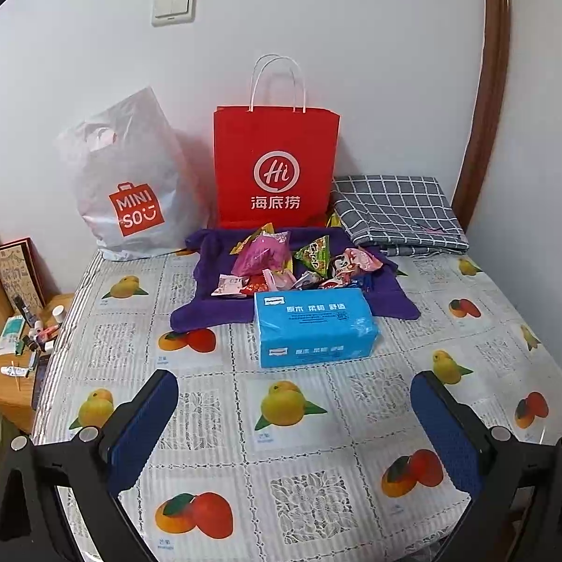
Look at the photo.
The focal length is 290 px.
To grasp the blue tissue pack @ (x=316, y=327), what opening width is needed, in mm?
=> 102 millimetres
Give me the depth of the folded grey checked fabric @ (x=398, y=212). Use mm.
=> 639 millimetres
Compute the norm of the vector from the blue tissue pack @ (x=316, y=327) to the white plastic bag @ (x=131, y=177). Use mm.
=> 388 millimetres
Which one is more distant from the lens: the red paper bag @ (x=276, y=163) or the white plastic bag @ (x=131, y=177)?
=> The red paper bag
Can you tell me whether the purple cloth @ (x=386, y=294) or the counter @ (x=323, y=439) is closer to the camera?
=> The counter
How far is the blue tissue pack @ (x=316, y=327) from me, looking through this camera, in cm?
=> 35.3 centimetres
